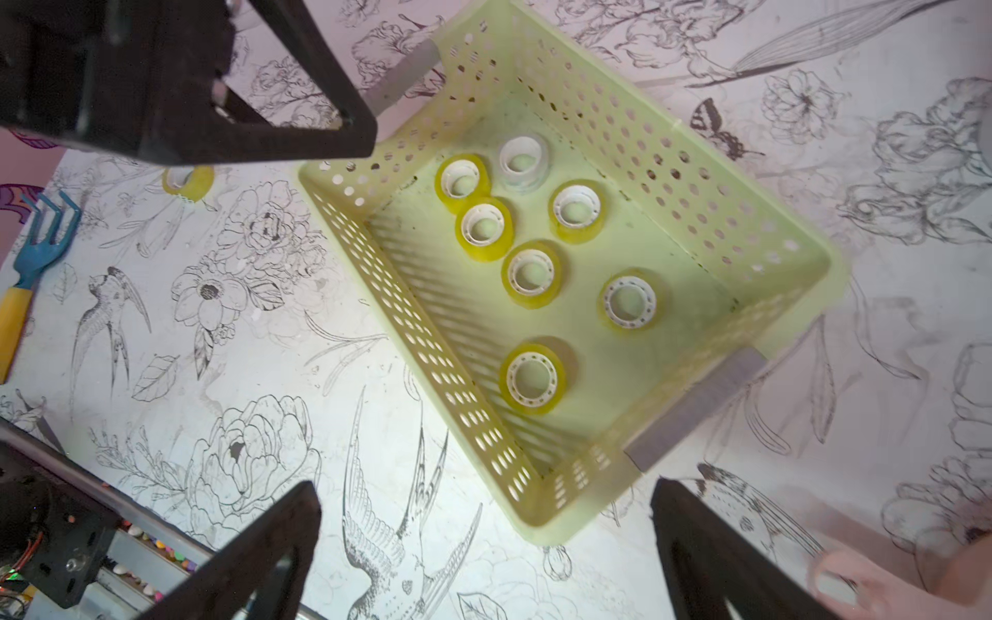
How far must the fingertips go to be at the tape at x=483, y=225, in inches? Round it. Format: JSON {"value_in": 10}
